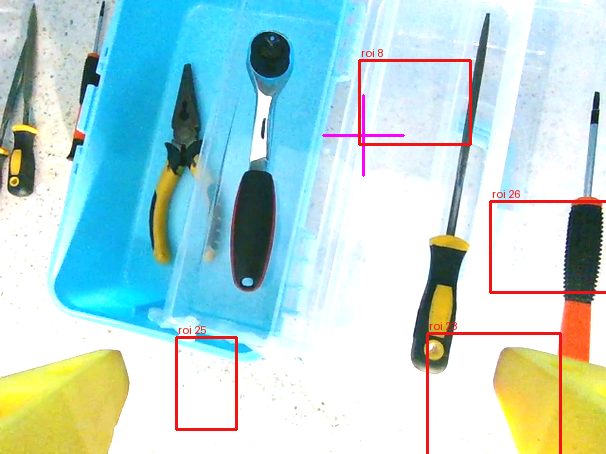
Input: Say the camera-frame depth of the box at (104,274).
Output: 10.8 inches from the camera.
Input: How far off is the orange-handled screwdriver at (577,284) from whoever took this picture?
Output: The orange-handled screwdriver at (577,284) sits about 6.2 inches away.
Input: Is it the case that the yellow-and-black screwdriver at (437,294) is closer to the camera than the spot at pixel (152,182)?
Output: Yes
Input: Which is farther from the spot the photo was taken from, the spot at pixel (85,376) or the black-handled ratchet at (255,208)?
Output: The farther one is the black-handled ratchet at (255,208).
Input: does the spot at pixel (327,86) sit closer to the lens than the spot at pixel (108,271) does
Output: Yes
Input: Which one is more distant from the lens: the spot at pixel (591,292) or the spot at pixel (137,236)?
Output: My answer is the spot at pixel (137,236).
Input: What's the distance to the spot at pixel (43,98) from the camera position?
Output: Around 12.8 inches.
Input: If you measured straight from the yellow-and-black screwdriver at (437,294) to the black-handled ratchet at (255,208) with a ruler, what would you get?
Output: Roughly 4.1 inches in a straight line.
